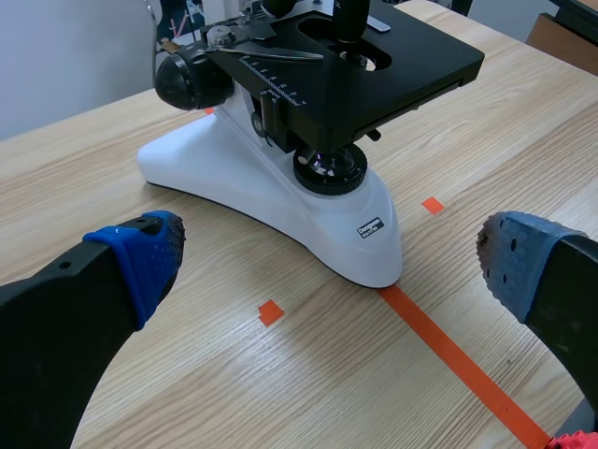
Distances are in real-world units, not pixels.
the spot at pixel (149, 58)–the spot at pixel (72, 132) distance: 1162 millimeters.
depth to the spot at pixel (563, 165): 453 millimeters.
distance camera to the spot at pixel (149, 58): 1443 millimeters.
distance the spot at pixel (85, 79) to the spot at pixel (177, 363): 1353 millimeters.
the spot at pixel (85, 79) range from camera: 1284 millimeters.
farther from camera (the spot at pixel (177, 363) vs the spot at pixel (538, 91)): The spot at pixel (538, 91).
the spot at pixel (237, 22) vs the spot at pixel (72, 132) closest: The spot at pixel (237, 22).
